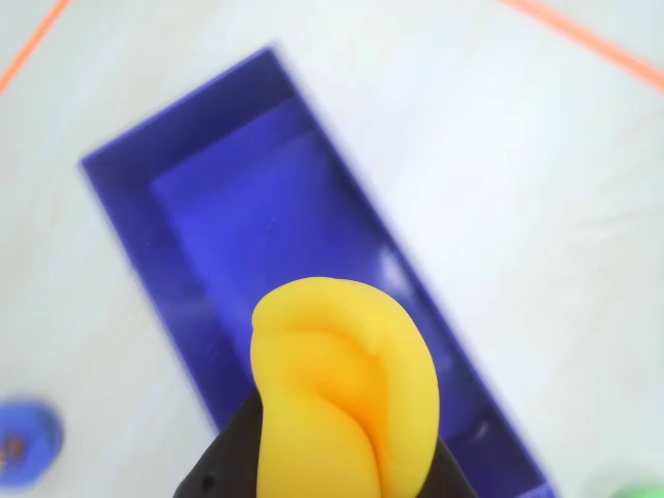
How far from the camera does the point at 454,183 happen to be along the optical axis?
0.230m

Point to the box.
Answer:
(260, 208)

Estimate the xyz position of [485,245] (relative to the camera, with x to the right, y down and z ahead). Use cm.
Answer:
(11.1, -1.7, 22.0)

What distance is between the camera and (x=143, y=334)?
0.232 meters

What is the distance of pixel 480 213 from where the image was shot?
0.736 ft

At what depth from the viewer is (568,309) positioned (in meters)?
0.207

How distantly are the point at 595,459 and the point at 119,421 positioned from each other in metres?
0.268

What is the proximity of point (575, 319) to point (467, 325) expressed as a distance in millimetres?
59

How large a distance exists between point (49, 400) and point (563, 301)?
31.8 centimetres

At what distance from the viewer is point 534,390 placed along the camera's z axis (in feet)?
0.654

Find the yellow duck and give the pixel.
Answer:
[342,394]

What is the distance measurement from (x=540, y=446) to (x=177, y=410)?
204mm

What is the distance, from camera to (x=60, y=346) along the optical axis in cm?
23.6

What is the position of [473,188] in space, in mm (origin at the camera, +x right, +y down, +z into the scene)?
(108, -53, 228)

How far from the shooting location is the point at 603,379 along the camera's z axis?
197 millimetres

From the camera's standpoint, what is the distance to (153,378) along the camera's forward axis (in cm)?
22.5
